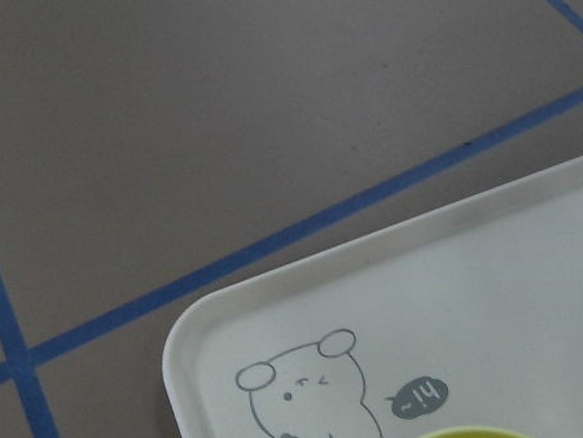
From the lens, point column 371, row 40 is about 44.5 centimetres away.
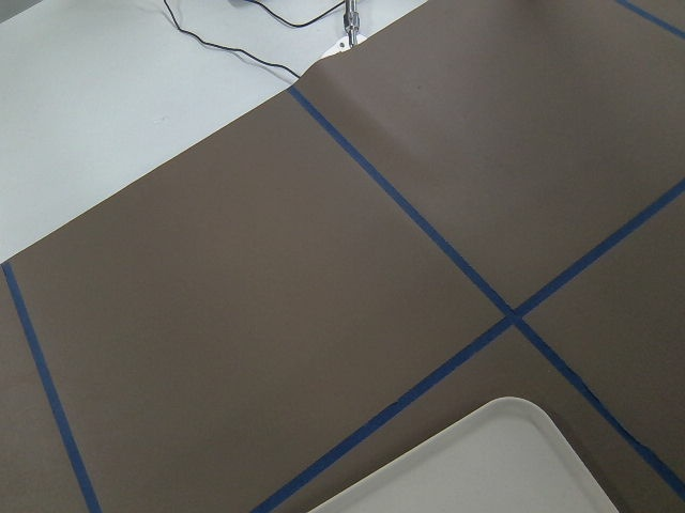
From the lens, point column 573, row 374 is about 42.7 centimetres away.
